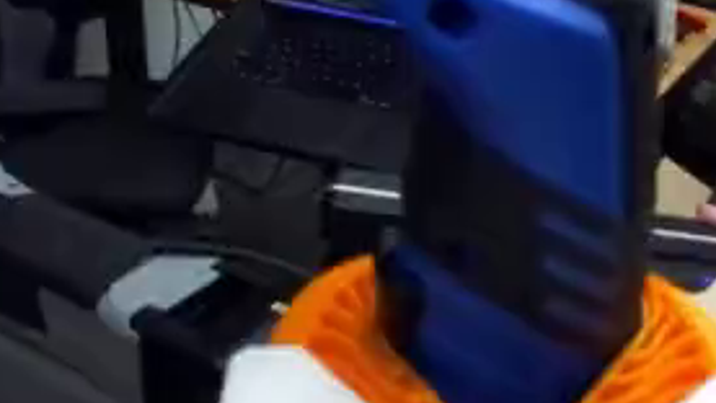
How far from the camera would you say the point at [102, 58] is? 2.502m
is the point at [50, 215] more distant from the lens than the point at [259, 143] no
Which is closer to where the photo was taken from, the point at [241, 210] or the point at [34, 269]? the point at [34, 269]
distance camera the point at [363, 138] 1.022m
